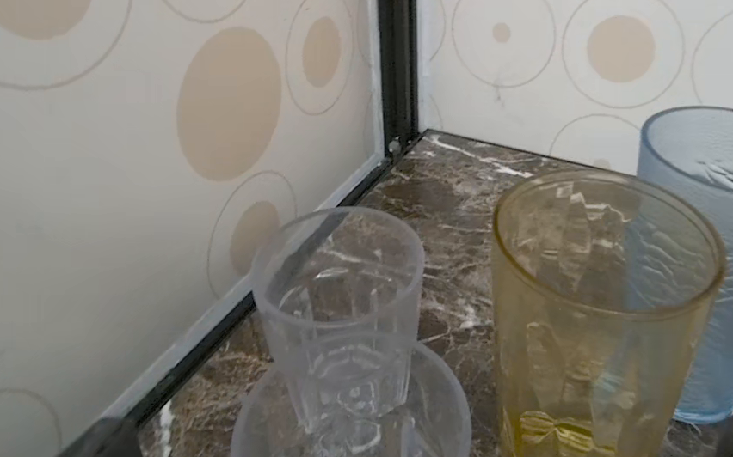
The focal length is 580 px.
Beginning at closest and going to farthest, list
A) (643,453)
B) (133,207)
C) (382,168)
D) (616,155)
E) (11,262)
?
(643,453)
(11,262)
(133,207)
(616,155)
(382,168)

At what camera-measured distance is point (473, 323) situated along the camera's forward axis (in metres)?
0.378

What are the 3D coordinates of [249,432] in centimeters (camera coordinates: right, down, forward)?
(-4.0, 6.6, 22.7)

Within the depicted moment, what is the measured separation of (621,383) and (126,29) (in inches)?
11.87

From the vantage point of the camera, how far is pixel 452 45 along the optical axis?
22.17 inches

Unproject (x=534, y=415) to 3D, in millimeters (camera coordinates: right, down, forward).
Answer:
(67, 66, 235)

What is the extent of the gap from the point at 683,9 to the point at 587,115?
12.4cm

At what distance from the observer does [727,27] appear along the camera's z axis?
0.430 metres

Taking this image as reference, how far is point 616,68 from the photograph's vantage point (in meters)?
0.492

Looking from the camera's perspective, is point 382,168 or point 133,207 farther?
point 382,168

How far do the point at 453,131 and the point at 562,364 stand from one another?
429mm

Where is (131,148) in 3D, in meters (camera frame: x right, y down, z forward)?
(-0.139, -0.048, 0.359)

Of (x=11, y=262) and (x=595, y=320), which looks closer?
(x=595, y=320)

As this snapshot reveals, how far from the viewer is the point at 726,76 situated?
1.474ft

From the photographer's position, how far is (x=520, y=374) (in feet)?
0.750

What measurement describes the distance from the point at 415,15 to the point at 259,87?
0.204 meters

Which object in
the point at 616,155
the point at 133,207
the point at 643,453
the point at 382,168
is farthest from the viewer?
the point at 382,168

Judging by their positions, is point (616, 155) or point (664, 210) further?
point (616, 155)

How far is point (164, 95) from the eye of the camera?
36.9 centimetres

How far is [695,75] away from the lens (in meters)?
0.461

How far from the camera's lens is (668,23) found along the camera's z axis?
45.1cm

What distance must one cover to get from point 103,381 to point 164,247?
0.267ft

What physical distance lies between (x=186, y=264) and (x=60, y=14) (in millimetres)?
183
